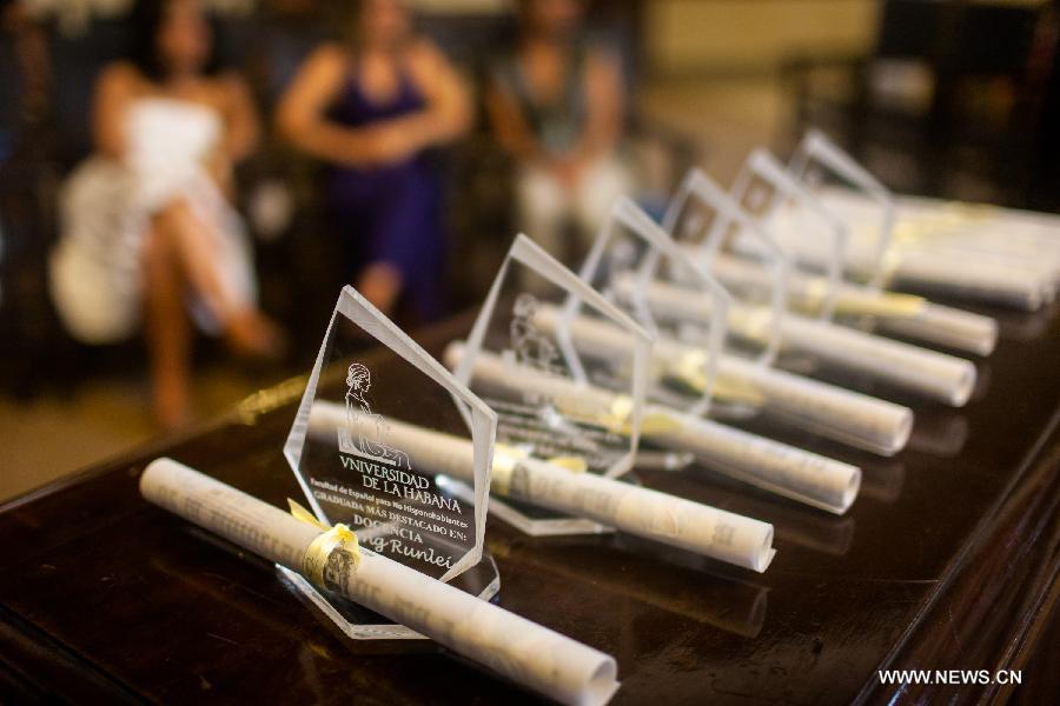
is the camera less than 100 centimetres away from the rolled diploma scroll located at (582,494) yes
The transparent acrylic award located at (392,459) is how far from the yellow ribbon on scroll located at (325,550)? 6.0 centimetres
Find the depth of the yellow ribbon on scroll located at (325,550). 72.8 centimetres
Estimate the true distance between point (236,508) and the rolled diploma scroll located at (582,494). 19.7 centimetres
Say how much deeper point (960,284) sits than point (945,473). 31.2 centimetres
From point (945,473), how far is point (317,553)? 38.6 centimetres
